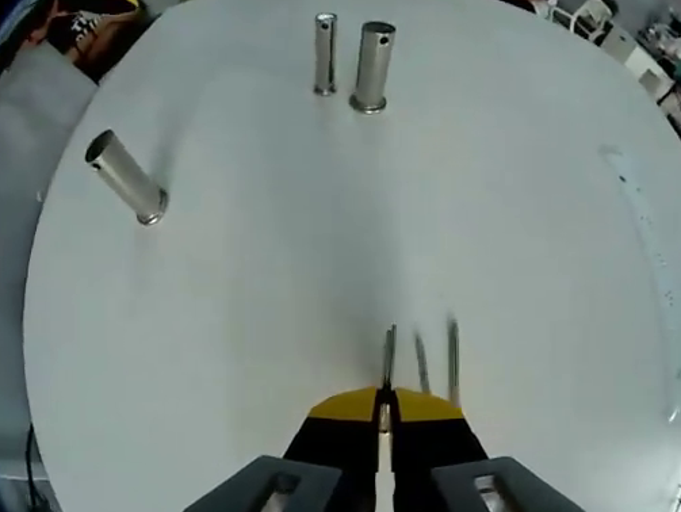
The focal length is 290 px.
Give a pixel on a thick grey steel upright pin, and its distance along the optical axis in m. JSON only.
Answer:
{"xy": [371, 67], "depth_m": 0.149}

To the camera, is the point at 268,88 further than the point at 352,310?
Yes

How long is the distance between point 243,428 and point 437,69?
0.299 metres

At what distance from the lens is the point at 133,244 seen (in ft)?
0.479

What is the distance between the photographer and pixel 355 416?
0.083 meters

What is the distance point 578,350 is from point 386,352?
0.127m

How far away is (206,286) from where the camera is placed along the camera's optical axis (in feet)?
0.455

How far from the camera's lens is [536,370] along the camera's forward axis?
0.408 feet

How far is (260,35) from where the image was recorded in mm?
228

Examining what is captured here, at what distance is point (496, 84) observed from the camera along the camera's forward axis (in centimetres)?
20.9

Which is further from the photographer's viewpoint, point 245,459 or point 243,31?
point 243,31

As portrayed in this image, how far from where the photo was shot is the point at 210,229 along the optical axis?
150 millimetres

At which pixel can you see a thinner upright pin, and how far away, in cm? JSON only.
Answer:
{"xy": [324, 53], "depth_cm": 15.6}

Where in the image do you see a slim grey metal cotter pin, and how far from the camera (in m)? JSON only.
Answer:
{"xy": [389, 354], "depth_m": 0.129}

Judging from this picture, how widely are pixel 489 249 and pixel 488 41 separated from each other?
300 millimetres

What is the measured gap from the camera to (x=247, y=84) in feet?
0.638

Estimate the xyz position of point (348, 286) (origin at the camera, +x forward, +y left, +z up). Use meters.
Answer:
(0.140, -0.004, -0.015)

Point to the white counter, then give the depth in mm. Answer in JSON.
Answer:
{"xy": [232, 324], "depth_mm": 132}

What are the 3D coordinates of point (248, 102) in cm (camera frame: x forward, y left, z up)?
(18.6, 7.1, 11.4)

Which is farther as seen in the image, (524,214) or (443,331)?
(524,214)

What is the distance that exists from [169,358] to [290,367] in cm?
6.7
